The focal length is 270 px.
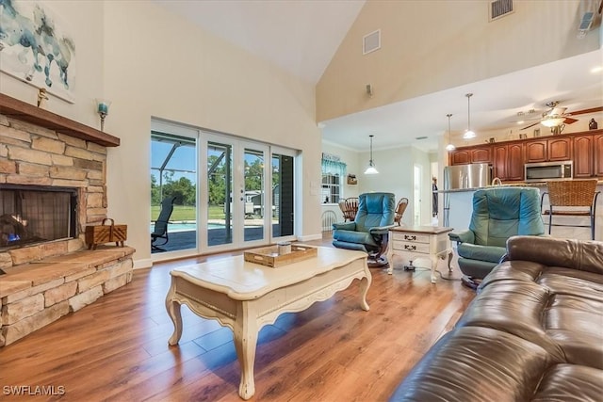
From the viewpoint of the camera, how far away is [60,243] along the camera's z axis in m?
2.60

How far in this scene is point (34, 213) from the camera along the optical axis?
8.07ft

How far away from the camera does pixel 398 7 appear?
195 inches

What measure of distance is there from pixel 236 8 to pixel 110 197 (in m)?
3.39

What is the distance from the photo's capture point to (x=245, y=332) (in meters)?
1.25

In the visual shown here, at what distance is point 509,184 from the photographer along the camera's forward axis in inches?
232

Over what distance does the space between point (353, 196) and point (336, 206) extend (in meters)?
1.12

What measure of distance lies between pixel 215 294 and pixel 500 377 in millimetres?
1191

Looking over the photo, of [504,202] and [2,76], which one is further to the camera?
[504,202]

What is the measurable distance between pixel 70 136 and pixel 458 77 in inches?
205

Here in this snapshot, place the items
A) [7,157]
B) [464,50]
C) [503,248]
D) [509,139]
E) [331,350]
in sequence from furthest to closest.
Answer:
[509,139] → [464,50] → [503,248] → [7,157] → [331,350]

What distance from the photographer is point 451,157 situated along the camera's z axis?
6797 mm

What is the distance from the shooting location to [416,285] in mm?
2883

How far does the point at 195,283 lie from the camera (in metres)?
1.50

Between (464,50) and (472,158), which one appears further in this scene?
(472,158)

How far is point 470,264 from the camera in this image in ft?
9.00

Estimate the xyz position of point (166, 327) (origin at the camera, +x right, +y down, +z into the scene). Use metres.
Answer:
(-0.96, 0.90, 1.95)

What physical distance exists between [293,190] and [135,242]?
10.7 ft

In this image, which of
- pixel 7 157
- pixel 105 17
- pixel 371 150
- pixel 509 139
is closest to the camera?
pixel 7 157

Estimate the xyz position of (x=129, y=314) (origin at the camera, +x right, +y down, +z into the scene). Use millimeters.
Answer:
(-1346, 892, 2152)

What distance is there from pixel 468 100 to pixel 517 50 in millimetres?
1049

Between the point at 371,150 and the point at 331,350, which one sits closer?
the point at 331,350

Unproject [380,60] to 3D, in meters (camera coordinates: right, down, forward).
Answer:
(1.49, -2.67, 5.22)
